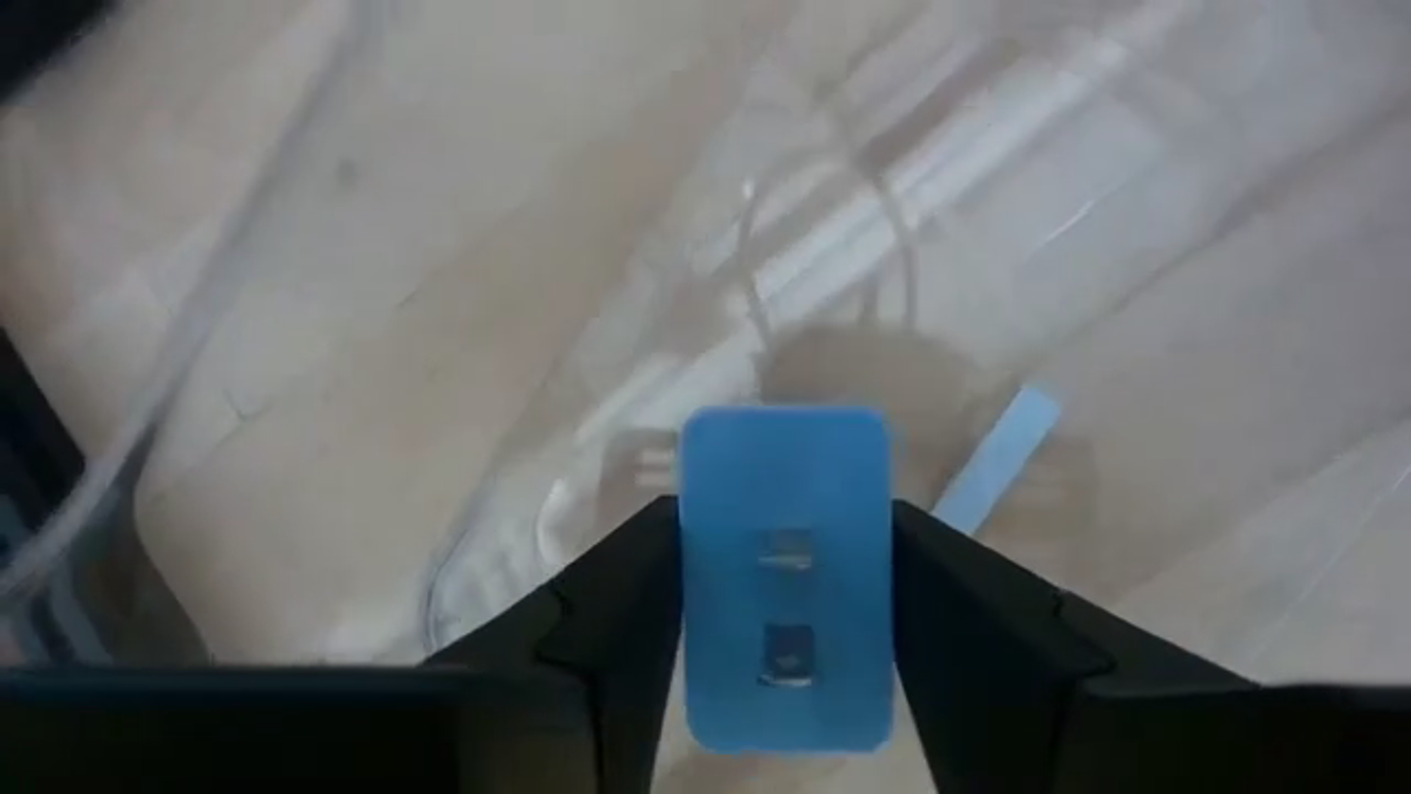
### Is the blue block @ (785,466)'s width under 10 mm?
no

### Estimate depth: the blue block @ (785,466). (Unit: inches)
The camera is 3.5 in from the blue block @ (785,466).

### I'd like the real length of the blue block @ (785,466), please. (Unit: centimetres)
around 4.4 cm

